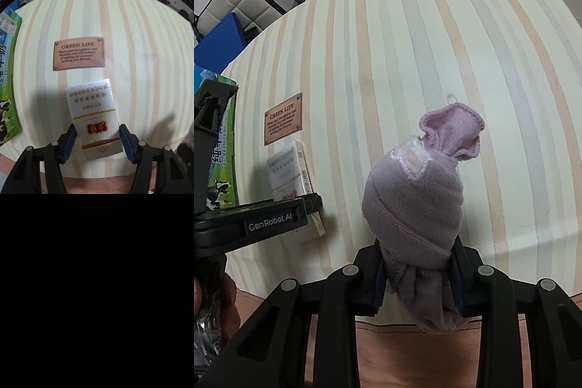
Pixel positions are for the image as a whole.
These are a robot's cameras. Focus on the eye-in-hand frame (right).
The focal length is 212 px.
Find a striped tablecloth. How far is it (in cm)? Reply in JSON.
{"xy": [504, 81], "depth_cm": 16.1}
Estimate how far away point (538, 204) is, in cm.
15.5
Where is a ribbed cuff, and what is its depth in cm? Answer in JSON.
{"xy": [453, 136], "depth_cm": 8.7}
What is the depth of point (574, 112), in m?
0.146
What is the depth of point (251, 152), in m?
0.223
